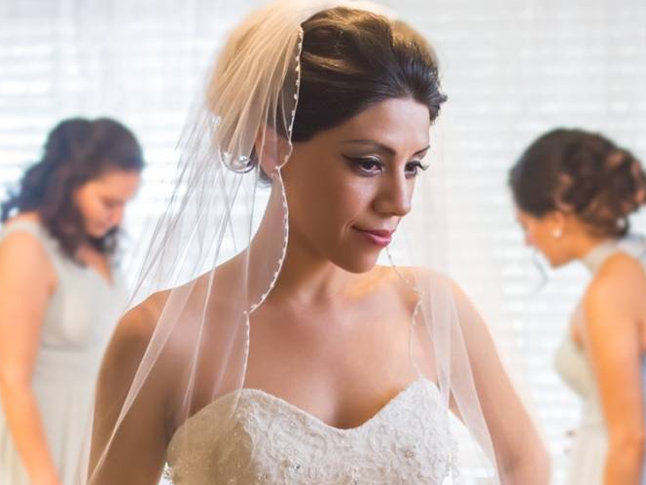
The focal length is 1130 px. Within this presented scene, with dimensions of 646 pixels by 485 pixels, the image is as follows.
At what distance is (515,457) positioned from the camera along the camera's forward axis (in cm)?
175

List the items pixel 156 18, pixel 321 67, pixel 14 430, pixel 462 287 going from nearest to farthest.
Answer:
pixel 321 67 < pixel 462 287 < pixel 14 430 < pixel 156 18

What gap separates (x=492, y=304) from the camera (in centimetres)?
182

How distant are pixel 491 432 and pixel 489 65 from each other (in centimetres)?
255

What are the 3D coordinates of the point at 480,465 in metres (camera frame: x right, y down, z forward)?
(0.25, 0.35, 1.77)

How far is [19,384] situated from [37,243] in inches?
16.2

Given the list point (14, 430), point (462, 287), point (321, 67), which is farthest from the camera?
point (14, 430)

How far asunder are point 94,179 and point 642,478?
72.9 inches

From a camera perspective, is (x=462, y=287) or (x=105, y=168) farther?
(x=105, y=168)

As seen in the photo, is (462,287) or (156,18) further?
(156,18)

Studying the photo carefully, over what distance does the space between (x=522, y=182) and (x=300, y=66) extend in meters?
1.91

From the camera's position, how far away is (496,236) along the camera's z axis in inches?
161

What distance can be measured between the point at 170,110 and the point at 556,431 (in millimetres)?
1849

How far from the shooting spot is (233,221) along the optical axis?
1.67m

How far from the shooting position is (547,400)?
4056 millimetres

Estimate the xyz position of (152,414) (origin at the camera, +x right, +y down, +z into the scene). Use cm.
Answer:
(-24, 24, 159)

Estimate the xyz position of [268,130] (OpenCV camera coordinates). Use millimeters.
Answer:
(-76, -154, 1554)

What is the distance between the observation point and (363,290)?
175cm

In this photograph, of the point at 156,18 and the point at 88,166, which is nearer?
the point at 88,166

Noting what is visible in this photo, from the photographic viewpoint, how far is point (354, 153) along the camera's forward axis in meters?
1.48

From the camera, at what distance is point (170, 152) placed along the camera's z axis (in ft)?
13.8

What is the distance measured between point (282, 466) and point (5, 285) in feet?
6.03

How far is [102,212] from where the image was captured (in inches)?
139
